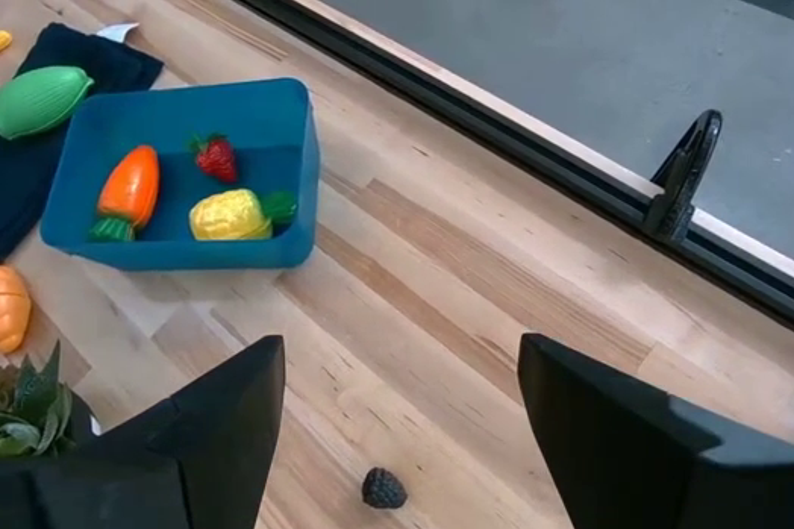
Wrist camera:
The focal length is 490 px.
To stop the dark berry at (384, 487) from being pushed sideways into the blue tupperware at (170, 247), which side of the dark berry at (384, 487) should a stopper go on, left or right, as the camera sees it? Left
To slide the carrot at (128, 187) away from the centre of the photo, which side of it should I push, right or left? Right
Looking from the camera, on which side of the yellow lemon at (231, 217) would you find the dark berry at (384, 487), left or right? Right
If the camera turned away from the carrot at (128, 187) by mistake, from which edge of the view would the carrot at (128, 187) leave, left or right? Left
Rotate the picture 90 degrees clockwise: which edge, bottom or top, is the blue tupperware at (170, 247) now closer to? Top
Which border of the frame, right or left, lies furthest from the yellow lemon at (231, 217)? Right
